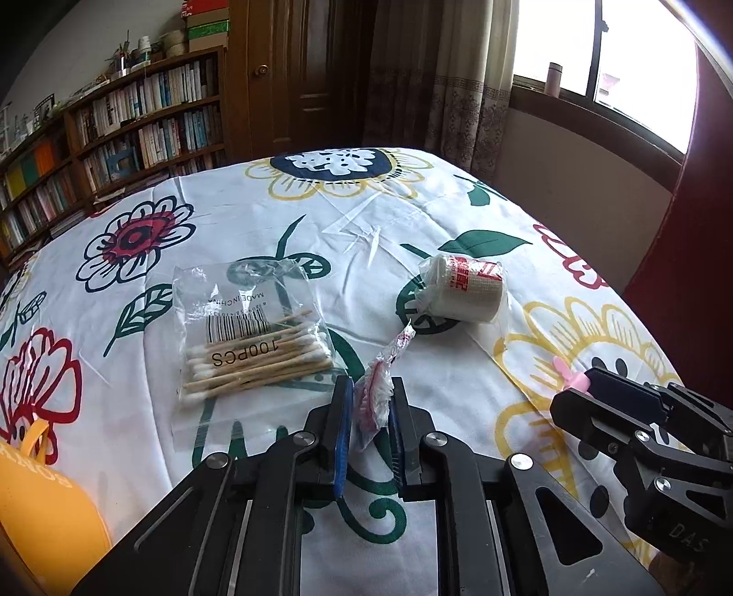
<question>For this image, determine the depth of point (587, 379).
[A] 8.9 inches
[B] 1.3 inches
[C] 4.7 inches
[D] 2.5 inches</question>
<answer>[C] 4.7 inches</answer>
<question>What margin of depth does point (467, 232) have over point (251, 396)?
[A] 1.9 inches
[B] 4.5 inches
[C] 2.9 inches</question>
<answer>[B] 4.5 inches</answer>
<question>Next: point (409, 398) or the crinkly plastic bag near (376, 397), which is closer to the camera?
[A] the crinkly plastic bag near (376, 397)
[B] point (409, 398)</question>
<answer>[A] the crinkly plastic bag near (376, 397)</answer>
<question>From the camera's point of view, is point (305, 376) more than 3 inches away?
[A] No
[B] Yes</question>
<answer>[B] Yes</answer>
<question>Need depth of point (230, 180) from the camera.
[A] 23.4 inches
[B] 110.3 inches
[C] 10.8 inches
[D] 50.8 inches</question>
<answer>[C] 10.8 inches</answer>
